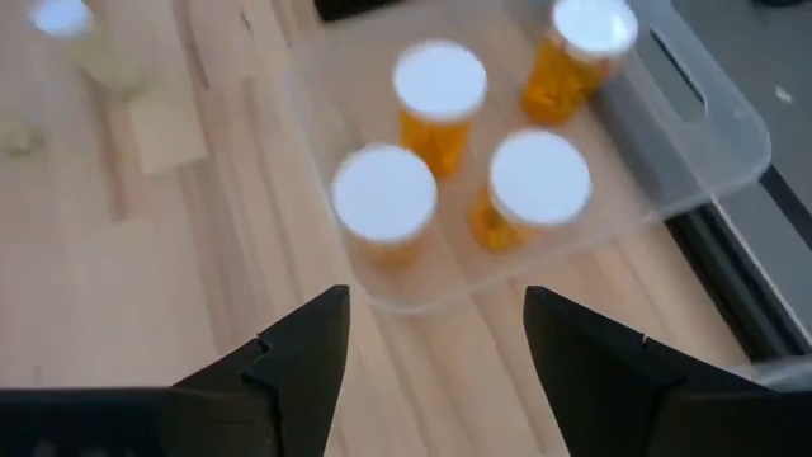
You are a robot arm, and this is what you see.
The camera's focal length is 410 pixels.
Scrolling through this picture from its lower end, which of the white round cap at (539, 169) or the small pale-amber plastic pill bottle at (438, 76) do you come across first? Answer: the white round cap
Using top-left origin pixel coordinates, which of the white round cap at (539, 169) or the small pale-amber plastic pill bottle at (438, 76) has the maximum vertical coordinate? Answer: the white round cap
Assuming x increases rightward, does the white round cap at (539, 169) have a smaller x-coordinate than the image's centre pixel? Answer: no
